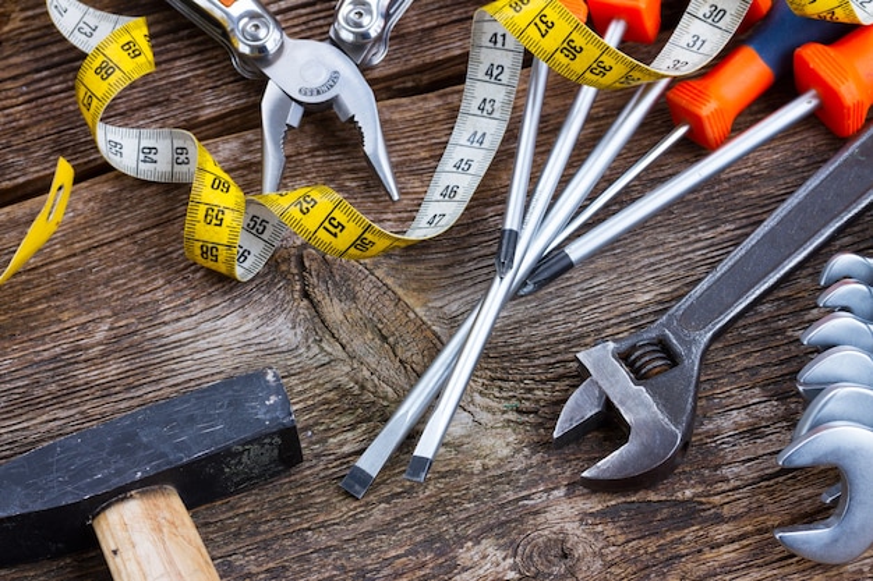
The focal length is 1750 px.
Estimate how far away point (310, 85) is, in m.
0.569
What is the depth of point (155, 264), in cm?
56.5
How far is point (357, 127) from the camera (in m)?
0.579
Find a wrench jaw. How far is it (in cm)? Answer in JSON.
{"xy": [638, 408], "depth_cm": 51.0}
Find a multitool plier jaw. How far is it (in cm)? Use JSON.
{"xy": [314, 94], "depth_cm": 56.8}
